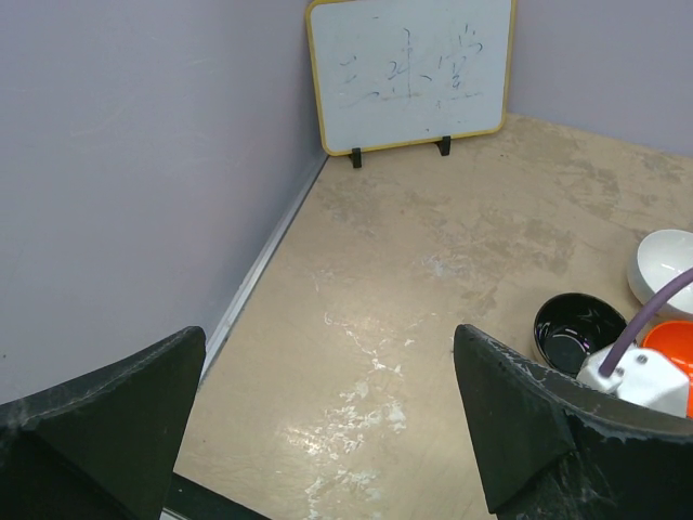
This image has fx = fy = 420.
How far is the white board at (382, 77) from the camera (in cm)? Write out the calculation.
Real size ≈ 29.7 cm
Edge pixels: (314, 77), (507, 77)
Size in the image = 507 - 314 = 193 px
Distance = focal length × real size / size in the image = 420 × 29.7 / 193 = 64.6 cm
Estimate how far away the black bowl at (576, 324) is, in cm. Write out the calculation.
Real size ≈ 9.5 cm
Edge pixels: (542, 356), (603, 301)
Size in the image = √((603 - 542)² + (356 - 301)²) = 82 px
Distance = focal length × real size / size in the image = 420 × 9.5 / 82 = 48.7 cm
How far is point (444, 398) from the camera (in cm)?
49.7
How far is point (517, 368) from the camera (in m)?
0.100
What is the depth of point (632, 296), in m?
0.557
